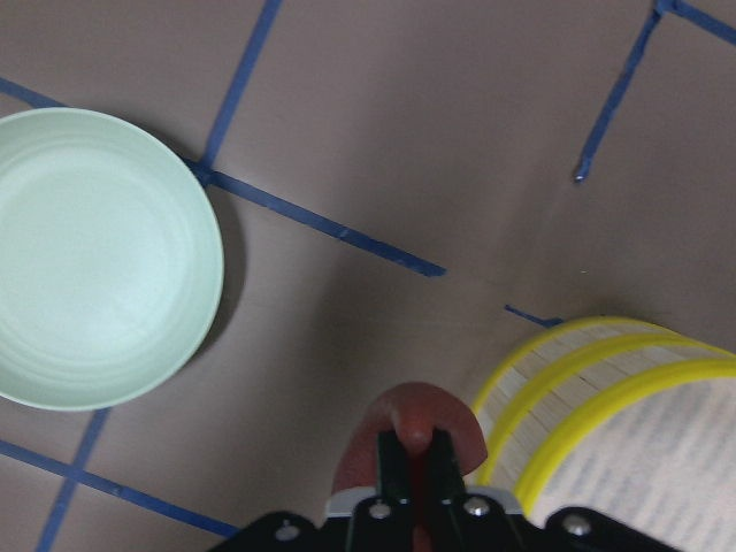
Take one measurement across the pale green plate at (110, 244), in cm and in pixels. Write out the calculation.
Actual span ≈ 18.6 cm
Edges: (111, 117), (111, 404)
Span in pixels = 404 - 117 = 287 px
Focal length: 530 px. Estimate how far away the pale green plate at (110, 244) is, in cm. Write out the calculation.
Distance = focal length · actual span / span in pixels = 530 · 18.6 / 287 = 34.3 cm
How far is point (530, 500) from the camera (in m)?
0.277
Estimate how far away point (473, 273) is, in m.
0.391
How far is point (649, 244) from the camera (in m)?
0.402
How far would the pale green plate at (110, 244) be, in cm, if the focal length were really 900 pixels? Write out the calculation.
Distance = focal length · actual span / span in pixels = 900 · 18.6 / 287 = 58.3 cm
